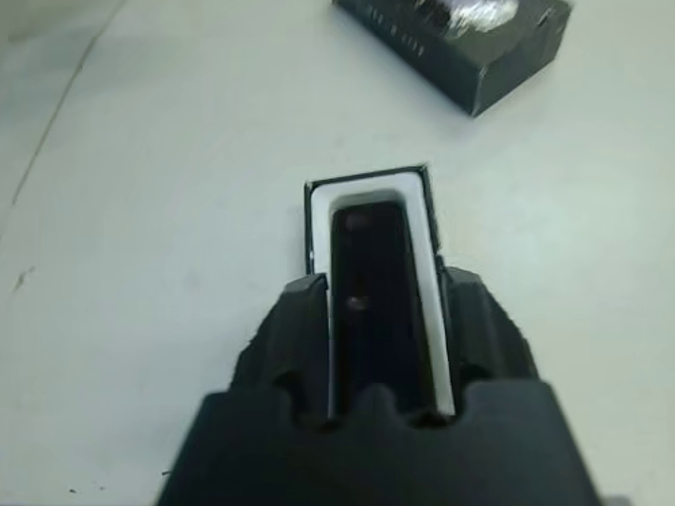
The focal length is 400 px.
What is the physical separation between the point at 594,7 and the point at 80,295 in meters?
0.28

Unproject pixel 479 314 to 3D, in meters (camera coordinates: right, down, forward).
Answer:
(0.031, 0.013, 0.084)

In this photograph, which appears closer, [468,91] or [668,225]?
[668,225]

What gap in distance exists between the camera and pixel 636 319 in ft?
0.43

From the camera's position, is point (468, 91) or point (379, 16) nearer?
point (468, 91)

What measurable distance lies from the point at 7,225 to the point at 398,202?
0.19 m

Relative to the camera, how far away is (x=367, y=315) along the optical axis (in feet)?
0.41

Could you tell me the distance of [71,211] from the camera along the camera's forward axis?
205 millimetres

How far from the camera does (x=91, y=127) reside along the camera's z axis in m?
0.23

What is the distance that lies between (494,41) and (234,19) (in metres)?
0.15

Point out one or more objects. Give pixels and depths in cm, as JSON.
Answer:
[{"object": "box", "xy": [367, 192], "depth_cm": 15.2}]

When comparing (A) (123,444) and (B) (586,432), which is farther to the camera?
(A) (123,444)

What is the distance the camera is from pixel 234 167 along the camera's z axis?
199mm

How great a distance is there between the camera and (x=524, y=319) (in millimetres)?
141

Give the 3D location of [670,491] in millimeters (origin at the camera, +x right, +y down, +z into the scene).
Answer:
(106, 76, 108)

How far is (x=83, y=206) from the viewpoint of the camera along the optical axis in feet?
0.67

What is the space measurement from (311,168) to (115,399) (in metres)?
0.12

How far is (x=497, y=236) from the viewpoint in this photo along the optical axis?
0.16 metres
